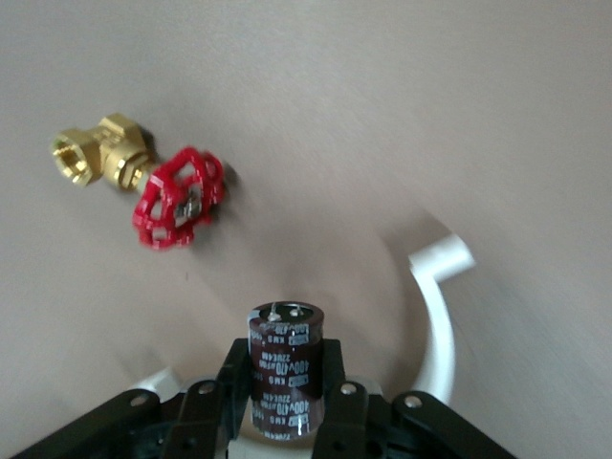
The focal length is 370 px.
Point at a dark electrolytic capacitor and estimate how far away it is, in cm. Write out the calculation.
Pixel: (285, 329)
Edge pixels: (286, 301), (286, 440)
Apparent span = 440 - 301 = 139 px
Real span ≈ 5.2 cm
Depth = focal length * real span / apparent span = 370 * 5.2 / 139 = 13.8 cm
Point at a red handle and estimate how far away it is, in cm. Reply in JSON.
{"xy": [164, 219], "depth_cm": 15.8}
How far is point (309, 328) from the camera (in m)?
0.139
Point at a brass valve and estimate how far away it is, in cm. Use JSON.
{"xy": [111, 150], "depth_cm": 17.0}
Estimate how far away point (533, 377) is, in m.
0.184
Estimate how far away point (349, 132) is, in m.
0.181
